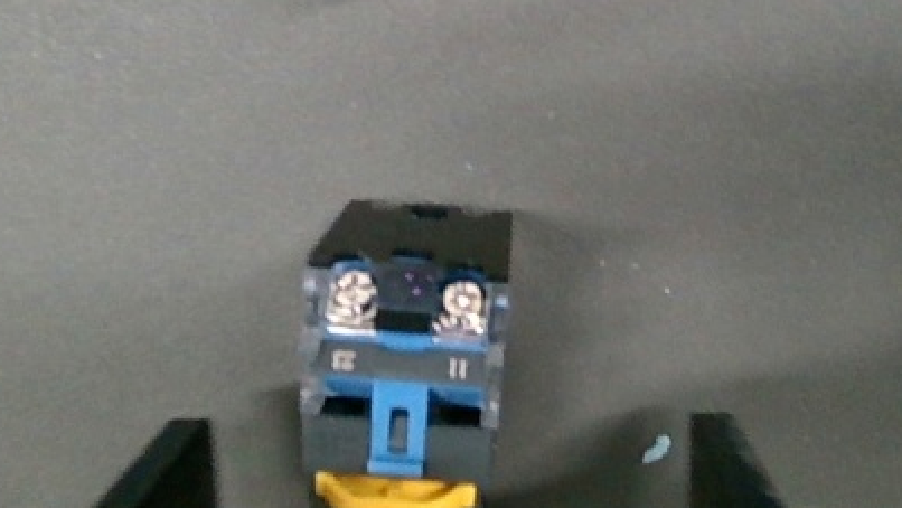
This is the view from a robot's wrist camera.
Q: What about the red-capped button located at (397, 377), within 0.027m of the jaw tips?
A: Nope
